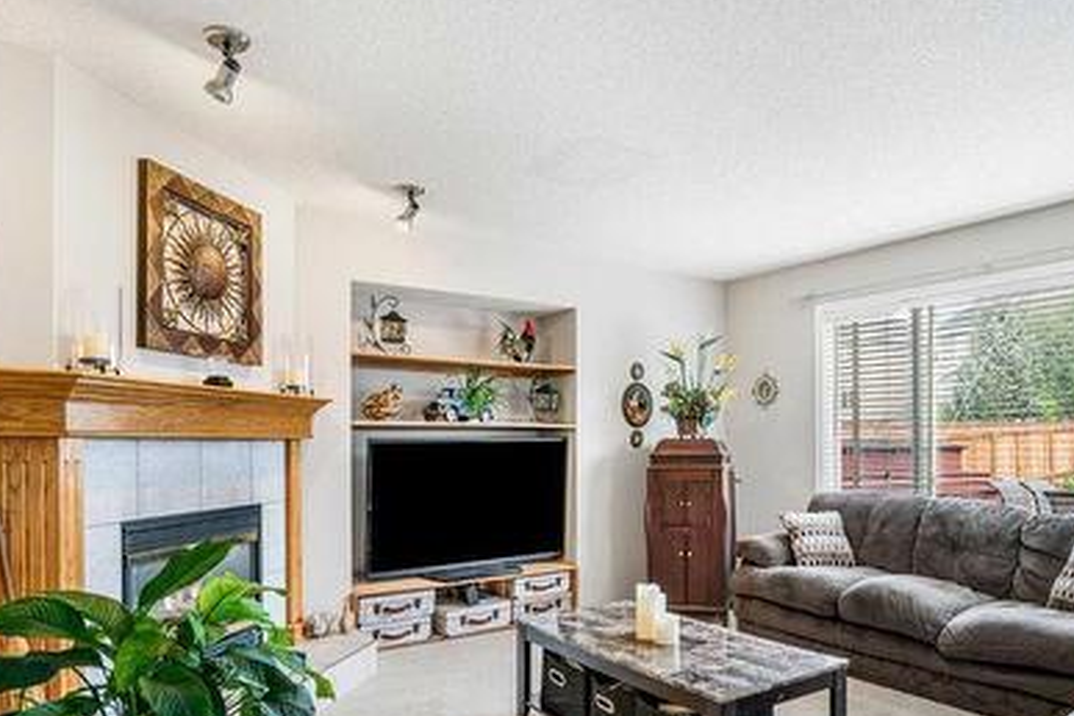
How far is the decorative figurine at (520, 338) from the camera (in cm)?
509.4
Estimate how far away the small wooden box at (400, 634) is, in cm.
426.2
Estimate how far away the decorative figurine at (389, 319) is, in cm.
448.4
